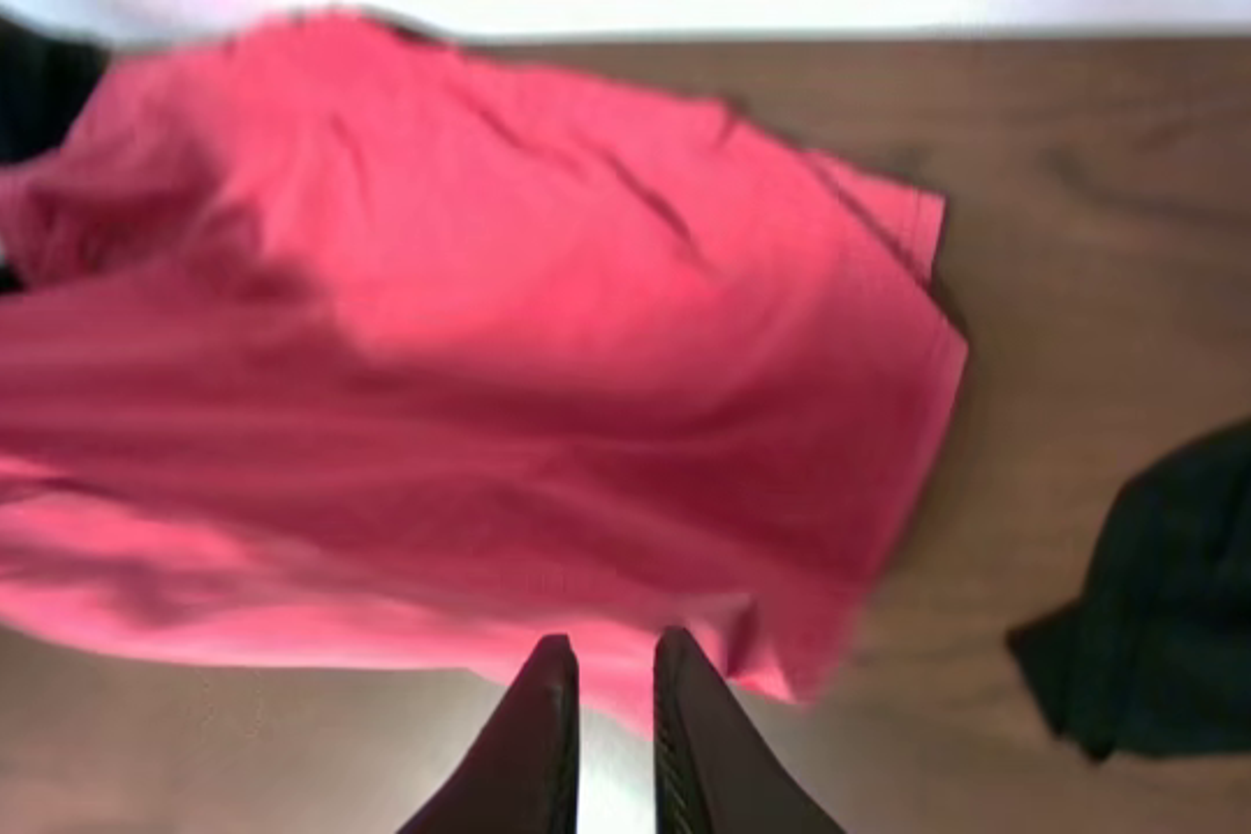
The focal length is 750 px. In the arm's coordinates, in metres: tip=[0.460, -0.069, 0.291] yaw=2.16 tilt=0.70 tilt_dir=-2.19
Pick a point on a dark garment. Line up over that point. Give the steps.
Dark garment: at (1196, 661)
Where the gripper would land: (783, 612)
Offset right in the picture ≈ 0.166 m
Offset up in the picture ≈ -0.017 m
Picture right, in the arm's axes = (cos(yaw), sin(yaw)) = (cos(2.16), sin(2.16)) = (-0.556, 0.831)
Picture up, in the arm's axes = (-sin(yaw), cos(yaw)) = (-0.831, -0.556)
Move = offset right × picture right + offset up × picture up = 0.166 × (-0.556, 0.831) + (-0.017) × (-0.831, -0.556) = (-0.078, 0.147) m
Goal = tip + move = (0.460, -0.069) + (-0.078, 0.147) = (0.382, 0.078) m
Length of the move = √((-0.078)² + 0.147²) = 0.166 m
Lined up before moving (within 0.02 m)? 0.166 ≥ 0.02, so no
